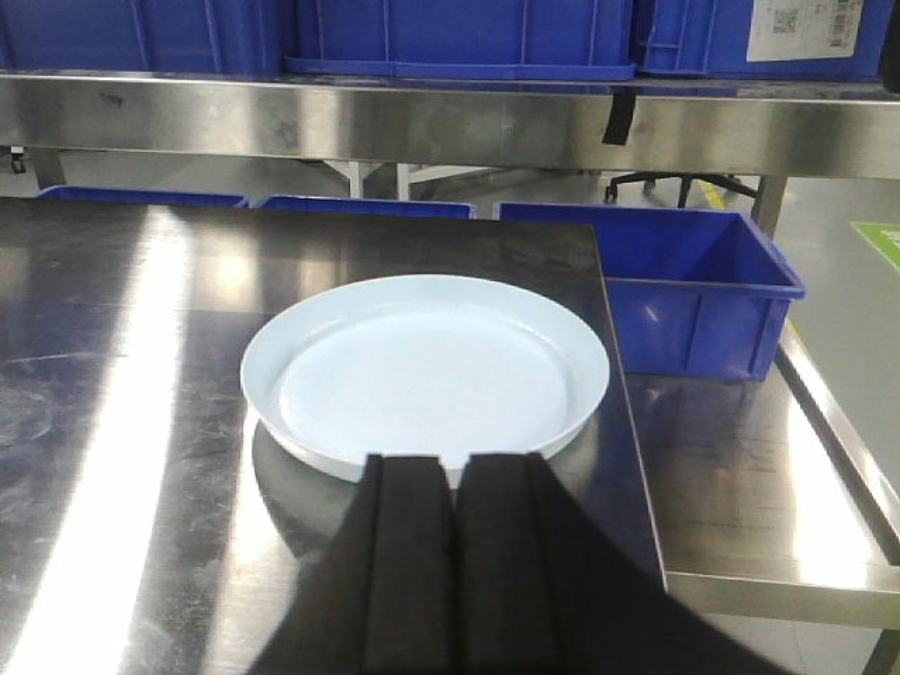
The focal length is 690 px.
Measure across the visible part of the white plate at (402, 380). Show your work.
Physical span ≈ 17.9 cm
Opposite edges: (241, 380), (608, 380)
Apparent span = 608 - 241 = 367 px
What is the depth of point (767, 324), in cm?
106.3
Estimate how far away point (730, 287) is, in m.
1.033
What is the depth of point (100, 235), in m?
0.549
